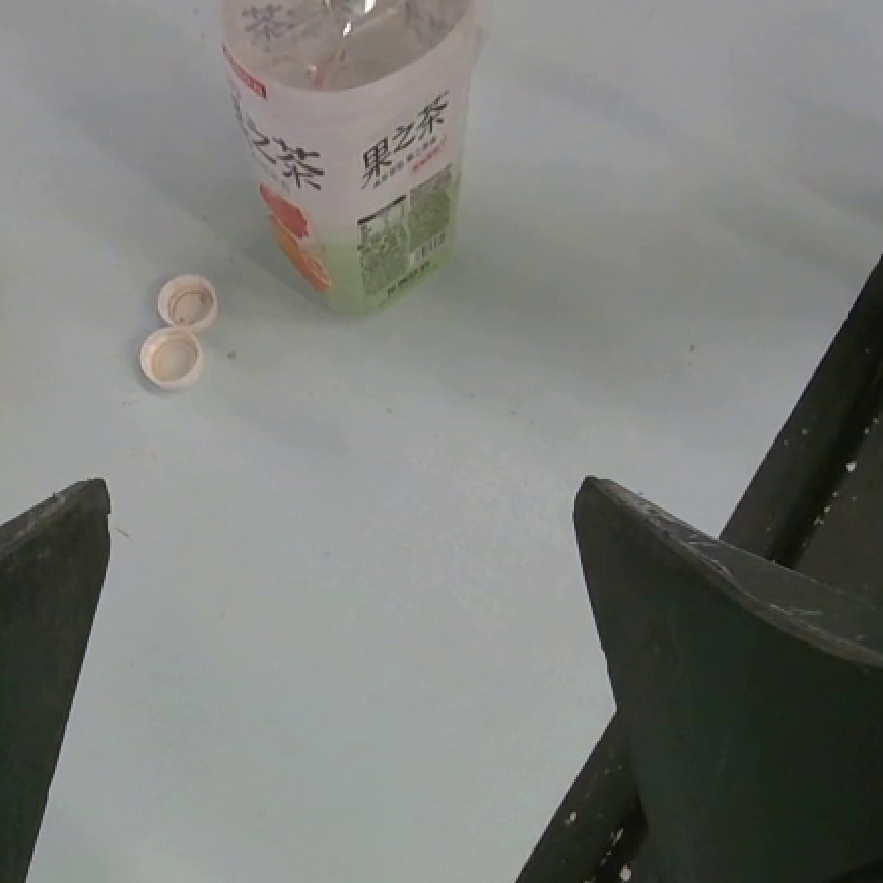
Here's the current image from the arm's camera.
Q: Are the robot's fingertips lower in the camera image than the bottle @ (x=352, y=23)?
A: yes
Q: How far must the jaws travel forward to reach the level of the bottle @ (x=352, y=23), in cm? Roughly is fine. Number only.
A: 18
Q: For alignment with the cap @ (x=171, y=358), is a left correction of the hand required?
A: yes
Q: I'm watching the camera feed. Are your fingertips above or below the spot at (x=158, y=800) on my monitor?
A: above
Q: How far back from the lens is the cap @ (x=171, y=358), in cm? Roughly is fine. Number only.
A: 42
